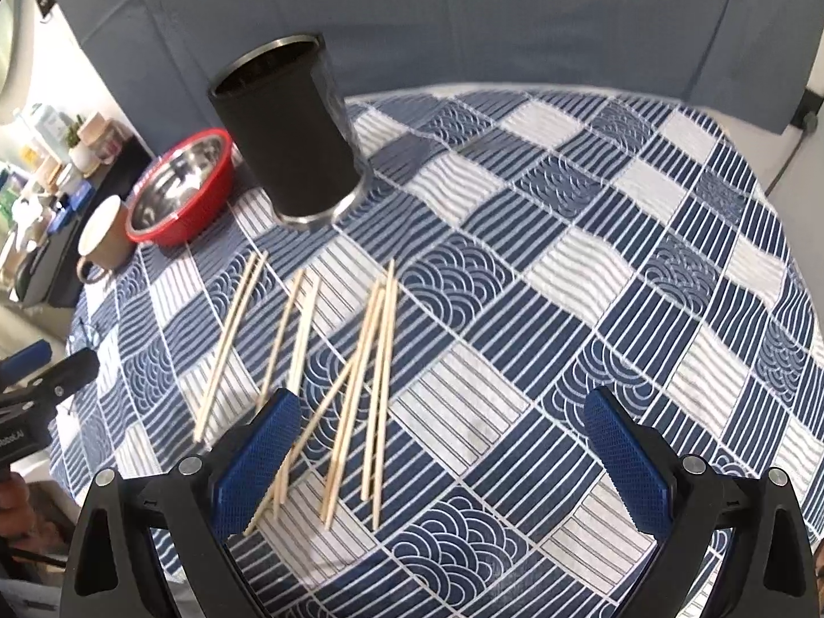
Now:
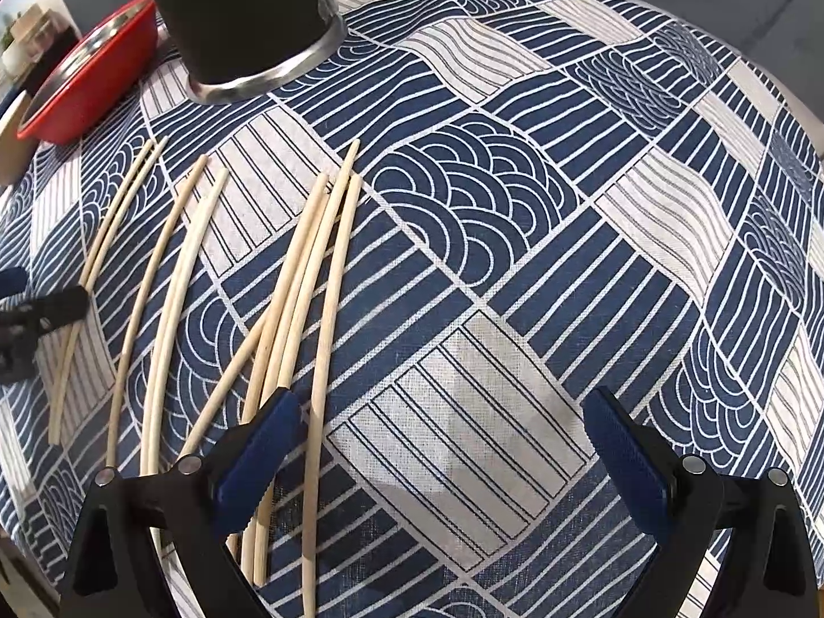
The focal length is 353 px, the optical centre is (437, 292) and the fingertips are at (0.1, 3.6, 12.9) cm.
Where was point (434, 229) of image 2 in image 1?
[435, 304]
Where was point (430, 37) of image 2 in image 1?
[426, 179]
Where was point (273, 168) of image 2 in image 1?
[347, 276]
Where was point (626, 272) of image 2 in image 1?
[542, 313]
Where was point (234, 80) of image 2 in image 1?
[309, 215]
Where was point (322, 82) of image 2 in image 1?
[365, 218]
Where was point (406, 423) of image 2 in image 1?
[426, 397]
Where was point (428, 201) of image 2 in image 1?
[431, 290]
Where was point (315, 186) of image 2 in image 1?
[374, 286]
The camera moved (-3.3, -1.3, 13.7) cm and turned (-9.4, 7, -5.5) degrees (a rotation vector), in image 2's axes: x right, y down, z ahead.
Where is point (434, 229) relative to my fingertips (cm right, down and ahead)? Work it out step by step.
In image 1: (435, 304)
Lens distortion: small
Corrected for the turn = (435, 304) rotated by (9.4, -7, 5.5) degrees = (393, 243)
Shift in x = 393 - 434 = -41 px
Pixels from centre = 393 - 437 = -44 px
Depth = (focal length × move right - pixels from centre × move ahead) / shift = (353 × (-3.3) - (-44) × 13.7) / (-41) = (-1164.9 - (-602.8)) / (-41) = -562.1 / (-41) = 13.7 cm
Right of the camera = (x - centre x) × depth / focal length = (434 - 437) × 13.7 / 353 = -0.1 cm
Down from the camera = (y - centre y) × depth / focal length = (229 - 292) × 13.7 / 353 = -2.4 cm
Offset = (right, down, depth) - fingertips = (-0.1, -2.4, 13.7) - (0.1, 3.6, 12.9) = (-0.2, -6.0, 0.8) cm
Is that point where the fingertips would close? no
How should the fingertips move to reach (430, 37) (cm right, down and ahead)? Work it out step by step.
In image 1: (426, 179)
Lens distortion: too large to triangulate
Depth by eye ≈ 18.0 cm
Right of the camera ≈ -0.4 cm
Down from the camera ≈ -16.1 cm
Offset = (right, down, depth) - fingertips = (-0.4, -16.1, 18.0) - (0.1, 3.6, 12.9) = (-0.5, -19.7, 5.1) cm
Is that point where the fingertips would close? no
